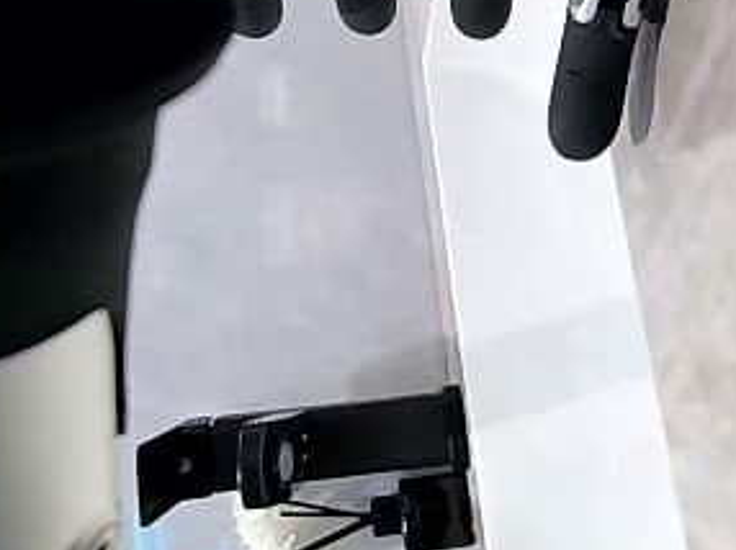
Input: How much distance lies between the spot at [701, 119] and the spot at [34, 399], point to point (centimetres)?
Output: I get 10.1 centimetres.
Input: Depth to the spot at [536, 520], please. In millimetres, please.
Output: Roughly 420 millimetres.
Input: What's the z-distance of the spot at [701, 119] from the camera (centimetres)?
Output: Around 12.1 centimetres.
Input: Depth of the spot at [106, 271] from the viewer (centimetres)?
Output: The camera is 6.3 centimetres from the spot at [106, 271].
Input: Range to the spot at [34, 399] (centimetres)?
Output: That's 6.4 centimetres.
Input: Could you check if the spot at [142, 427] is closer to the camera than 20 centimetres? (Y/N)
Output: N
